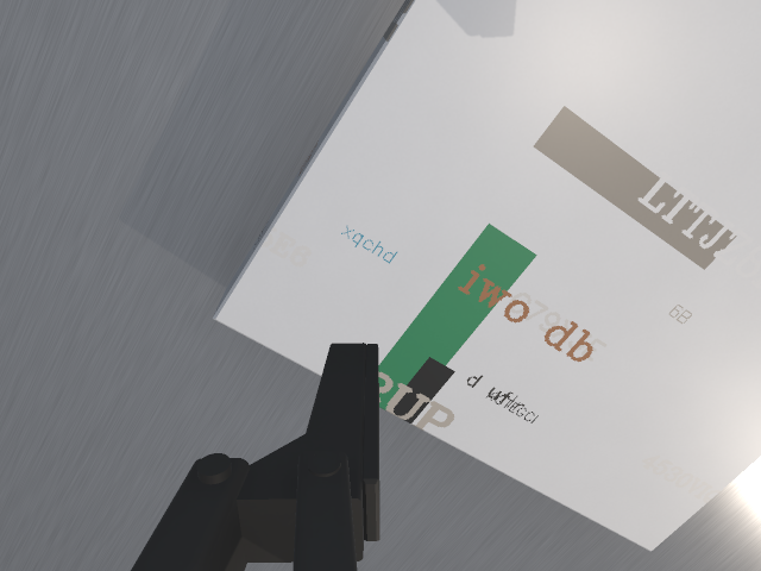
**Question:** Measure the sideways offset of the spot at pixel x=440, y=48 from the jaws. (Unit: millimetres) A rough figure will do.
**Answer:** Left by 29 millimeters.

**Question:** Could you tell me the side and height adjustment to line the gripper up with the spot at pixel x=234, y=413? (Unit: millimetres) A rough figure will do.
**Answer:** Left by 92 millimeters, down by 61 millimeters.

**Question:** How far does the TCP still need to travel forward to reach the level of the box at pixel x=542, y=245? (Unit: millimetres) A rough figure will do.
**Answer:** 48 millimeters.

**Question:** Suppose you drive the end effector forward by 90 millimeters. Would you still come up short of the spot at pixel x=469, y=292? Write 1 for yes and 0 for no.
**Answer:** 0

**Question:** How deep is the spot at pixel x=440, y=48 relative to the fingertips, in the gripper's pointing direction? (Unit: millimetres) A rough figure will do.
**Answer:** 47 millimeters.

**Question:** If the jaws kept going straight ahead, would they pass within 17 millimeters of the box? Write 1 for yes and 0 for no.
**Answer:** 1

